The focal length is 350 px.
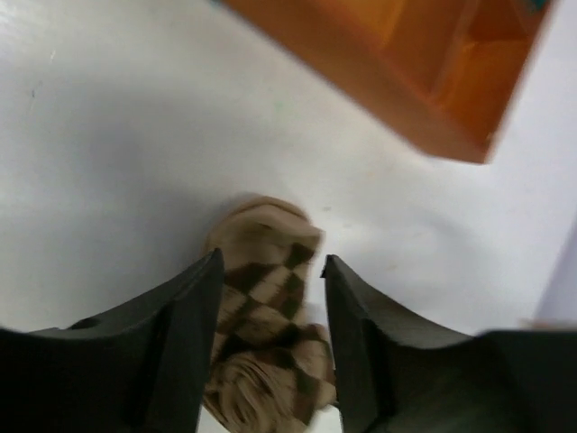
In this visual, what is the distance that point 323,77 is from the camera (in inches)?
7.70

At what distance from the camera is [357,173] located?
239 mm

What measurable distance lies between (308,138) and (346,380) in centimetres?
14.2

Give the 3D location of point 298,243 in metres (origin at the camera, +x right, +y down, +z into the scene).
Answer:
(0.006, 0.013, 0.194)

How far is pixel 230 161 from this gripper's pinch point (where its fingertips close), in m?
0.060

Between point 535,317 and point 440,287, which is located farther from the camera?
point 535,317

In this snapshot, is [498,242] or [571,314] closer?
[498,242]

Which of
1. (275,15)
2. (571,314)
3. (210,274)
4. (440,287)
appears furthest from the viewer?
(571,314)

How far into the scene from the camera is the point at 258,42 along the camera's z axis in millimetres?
170

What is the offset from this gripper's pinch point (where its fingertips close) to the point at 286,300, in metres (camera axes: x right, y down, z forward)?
(0.005, 0.030, 0.058)

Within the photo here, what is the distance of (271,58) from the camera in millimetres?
176

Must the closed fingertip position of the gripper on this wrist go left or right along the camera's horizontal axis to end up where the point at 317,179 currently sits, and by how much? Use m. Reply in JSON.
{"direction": "right", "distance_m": 0.025}

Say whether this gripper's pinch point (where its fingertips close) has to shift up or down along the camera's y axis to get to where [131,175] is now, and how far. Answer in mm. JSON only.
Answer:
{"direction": "up", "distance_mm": 37}

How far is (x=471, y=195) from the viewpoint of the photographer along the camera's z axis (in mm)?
348

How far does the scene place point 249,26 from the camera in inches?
6.47

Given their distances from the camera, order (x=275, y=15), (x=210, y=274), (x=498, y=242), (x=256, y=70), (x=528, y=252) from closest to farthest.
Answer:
(x=210, y=274) < (x=275, y=15) < (x=256, y=70) < (x=498, y=242) < (x=528, y=252)

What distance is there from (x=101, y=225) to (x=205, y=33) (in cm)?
9.5

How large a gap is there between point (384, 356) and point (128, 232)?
13.4 centimetres

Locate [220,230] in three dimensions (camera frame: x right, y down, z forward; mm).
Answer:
(-34, 6, 178)

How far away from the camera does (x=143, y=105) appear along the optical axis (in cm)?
14.8

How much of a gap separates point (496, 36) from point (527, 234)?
338 mm

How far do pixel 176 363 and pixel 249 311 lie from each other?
111mm

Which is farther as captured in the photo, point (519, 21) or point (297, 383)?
point (519, 21)

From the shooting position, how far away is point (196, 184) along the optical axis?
0.566ft

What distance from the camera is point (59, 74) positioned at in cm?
12.7

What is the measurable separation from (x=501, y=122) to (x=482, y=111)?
0.015m

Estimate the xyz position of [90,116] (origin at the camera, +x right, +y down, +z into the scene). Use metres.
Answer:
(-0.077, -0.040, 0.137)
